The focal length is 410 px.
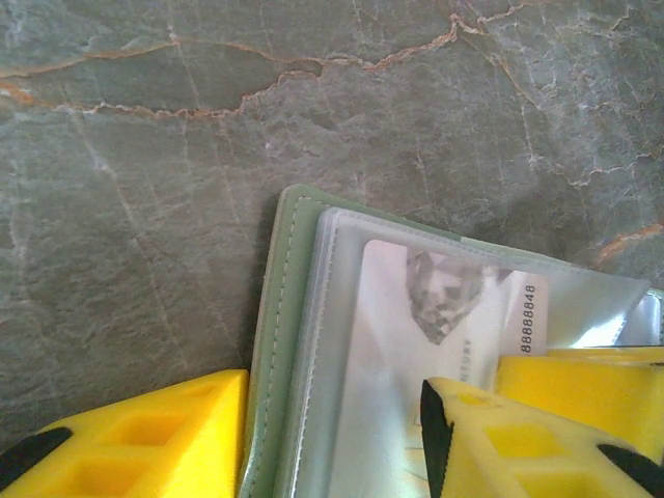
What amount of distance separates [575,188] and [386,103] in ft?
0.287

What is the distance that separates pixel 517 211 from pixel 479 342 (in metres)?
0.055

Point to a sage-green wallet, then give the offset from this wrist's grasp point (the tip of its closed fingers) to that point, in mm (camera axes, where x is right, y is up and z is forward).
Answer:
(272, 311), offset (-14, 20, 0)

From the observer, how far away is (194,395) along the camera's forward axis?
83 millimetres

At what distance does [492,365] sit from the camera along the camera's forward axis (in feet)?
0.352

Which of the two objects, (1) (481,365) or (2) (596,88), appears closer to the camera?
(1) (481,365)

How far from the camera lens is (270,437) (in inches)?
3.59

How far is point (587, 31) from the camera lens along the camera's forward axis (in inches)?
6.39

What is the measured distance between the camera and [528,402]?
9.8 cm

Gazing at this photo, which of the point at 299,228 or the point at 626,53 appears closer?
the point at 299,228

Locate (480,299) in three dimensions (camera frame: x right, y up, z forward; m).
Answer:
(0.041, -0.013, 0.107)

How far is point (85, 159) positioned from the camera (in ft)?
0.271

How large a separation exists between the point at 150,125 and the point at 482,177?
0.099 meters

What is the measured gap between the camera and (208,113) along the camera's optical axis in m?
0.094

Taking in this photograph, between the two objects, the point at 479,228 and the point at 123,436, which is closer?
the point at 123,436

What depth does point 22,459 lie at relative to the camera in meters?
0.061

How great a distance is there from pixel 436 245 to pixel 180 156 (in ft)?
0.214

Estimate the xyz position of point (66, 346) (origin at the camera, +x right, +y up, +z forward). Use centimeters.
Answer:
(-5.1, -1.9, 7.9)
